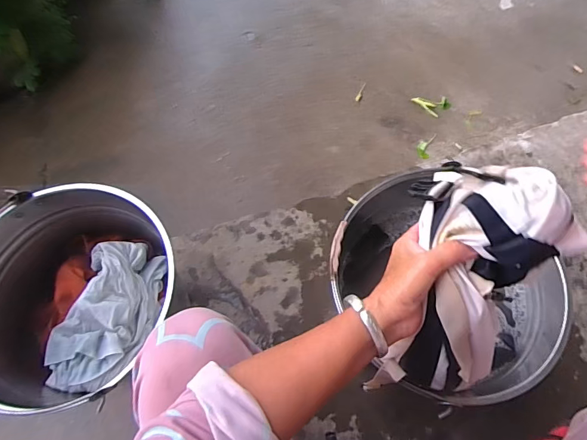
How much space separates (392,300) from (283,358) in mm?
109

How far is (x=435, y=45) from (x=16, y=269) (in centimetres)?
122.8

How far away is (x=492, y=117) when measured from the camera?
43.72 inches

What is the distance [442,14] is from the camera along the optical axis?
4.261 ft

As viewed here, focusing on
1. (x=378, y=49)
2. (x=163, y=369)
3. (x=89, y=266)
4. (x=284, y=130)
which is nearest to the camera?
(x=163, y=369)

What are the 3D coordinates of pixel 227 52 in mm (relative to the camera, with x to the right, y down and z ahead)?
(-204, -518, 1239)

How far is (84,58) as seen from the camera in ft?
4.215

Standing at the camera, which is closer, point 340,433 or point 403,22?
point 340,433

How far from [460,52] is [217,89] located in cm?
74.5

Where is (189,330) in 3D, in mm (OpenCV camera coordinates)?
(-100, 107, 386)

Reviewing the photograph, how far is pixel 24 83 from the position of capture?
116.1 cm

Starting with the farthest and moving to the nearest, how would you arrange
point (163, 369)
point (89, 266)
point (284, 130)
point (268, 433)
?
point (284, 130) > point (89, 266) > point (163, 369) > point (268, 433)

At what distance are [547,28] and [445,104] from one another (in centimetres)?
49.4

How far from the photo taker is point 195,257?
882 millimetres

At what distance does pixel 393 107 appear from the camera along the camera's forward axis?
114.3 centimetres

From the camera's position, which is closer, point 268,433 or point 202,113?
point 268,433

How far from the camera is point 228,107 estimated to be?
115.5cm

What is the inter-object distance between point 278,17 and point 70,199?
3.097 ft

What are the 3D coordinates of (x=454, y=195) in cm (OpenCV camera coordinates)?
(15.3, -2.3, 38.0)

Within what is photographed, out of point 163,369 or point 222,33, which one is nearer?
point 163,369

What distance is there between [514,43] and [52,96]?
1.437 m

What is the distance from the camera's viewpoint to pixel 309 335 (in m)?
0.359

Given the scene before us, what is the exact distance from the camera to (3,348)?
2.090 feet
